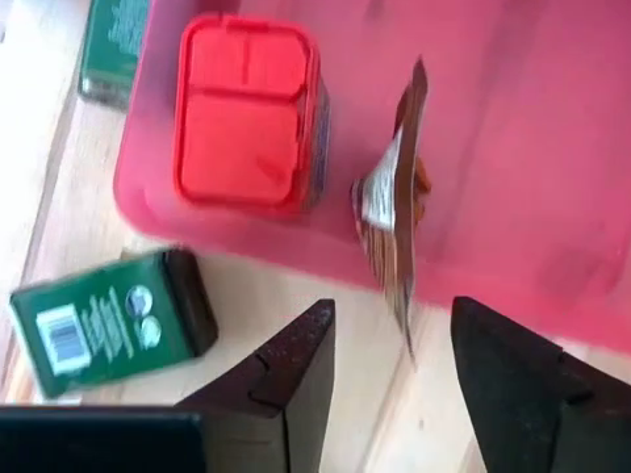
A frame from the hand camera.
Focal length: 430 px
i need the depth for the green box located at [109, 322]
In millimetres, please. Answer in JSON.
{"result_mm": 204}
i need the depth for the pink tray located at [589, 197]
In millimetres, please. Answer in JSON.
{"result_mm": 229}
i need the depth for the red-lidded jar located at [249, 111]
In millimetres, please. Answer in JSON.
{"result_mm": 144}
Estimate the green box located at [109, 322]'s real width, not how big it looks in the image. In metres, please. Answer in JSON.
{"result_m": 0.054}
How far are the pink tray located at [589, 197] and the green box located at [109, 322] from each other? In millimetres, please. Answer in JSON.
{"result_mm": 254}
